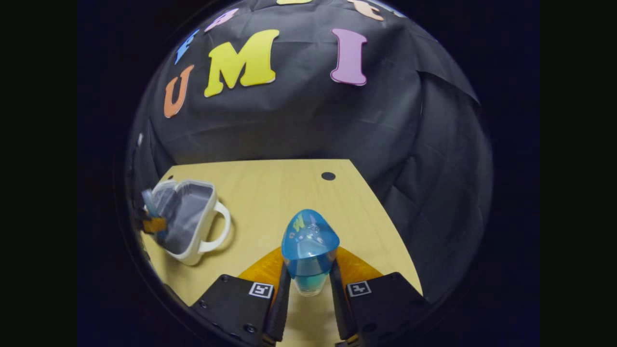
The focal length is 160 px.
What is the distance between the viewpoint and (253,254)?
0.280m

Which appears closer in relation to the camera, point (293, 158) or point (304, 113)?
point (304, 113)

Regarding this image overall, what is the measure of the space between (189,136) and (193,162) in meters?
0.163

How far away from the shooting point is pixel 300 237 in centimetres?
9.1

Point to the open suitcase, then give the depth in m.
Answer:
(188, 217), 0.316 m

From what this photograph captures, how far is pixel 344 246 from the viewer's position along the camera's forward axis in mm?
324

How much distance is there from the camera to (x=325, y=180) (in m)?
0.558

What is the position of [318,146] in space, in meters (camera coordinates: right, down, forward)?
(0.036, -0.153, 0.660)

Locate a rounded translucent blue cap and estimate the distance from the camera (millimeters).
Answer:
(309, 246), 84 millimeters

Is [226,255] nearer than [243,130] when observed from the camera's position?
Yes

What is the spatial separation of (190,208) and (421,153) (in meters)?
1.091

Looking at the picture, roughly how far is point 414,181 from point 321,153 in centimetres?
61.7

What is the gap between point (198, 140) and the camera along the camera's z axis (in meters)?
0.566

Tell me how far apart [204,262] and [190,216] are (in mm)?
165

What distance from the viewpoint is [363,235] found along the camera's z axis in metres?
0.353

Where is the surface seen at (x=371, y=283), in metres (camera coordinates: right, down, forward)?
(0.036, 0.071, 0.062)

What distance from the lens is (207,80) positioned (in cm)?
39.6

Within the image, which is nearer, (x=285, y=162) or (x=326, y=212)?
(x=326, y=212)

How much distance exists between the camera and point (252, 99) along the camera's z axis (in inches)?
18.97

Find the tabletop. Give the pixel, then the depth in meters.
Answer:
(270, 193), 0.470 meters
